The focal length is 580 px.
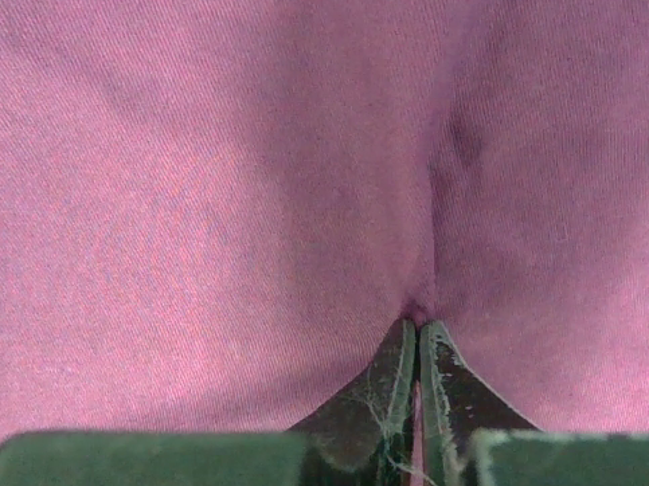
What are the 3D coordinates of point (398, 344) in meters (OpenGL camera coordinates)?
(0.015, -0.021, -0.119)

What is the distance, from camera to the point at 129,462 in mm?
35

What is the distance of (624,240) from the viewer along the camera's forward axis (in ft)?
0.48

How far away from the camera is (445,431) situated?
0.08m

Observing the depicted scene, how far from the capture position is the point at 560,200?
14.4cm

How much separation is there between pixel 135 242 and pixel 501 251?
0.09m

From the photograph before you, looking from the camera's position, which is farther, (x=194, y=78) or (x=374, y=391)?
(x=194, y=78)

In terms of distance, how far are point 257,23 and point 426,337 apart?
0.263 feet

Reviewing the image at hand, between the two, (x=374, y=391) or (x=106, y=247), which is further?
(x=106, y=247)

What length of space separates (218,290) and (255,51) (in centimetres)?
6.1

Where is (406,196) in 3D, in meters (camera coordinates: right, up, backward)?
(0.021, 0.012, -0.145)

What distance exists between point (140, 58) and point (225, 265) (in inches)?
2.06

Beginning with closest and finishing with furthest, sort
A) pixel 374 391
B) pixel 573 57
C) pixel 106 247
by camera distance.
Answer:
pixel 374 391, pixel 573 57, pixel 106 247

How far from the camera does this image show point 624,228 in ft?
0.48

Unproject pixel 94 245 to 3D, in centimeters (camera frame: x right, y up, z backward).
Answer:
(-5.7, -0.1, -15.8)

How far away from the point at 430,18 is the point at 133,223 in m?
0.09

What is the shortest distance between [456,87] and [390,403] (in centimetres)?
8.2

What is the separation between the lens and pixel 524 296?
0.15 m

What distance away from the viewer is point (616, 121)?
0.450 feet

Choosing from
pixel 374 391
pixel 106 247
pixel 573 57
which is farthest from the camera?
pixel 106 247

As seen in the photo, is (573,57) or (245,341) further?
(245,341)

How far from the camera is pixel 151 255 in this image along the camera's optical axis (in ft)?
0.52

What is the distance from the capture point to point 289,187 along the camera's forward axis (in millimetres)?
149
